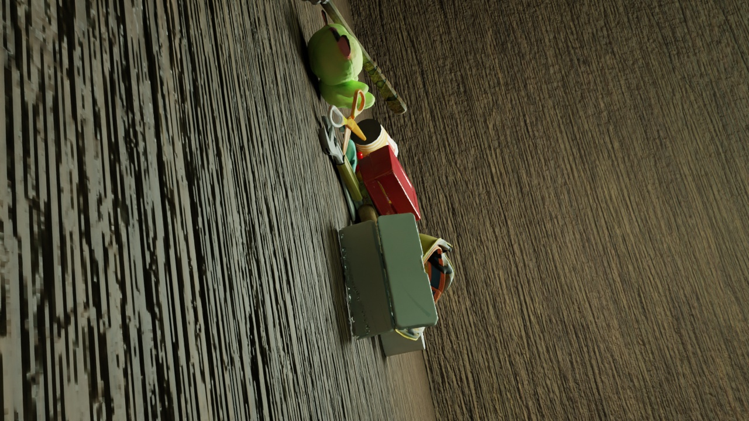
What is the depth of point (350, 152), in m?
1.272
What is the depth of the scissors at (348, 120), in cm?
99.2
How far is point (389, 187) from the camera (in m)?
1.159
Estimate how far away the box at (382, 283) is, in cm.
86.0
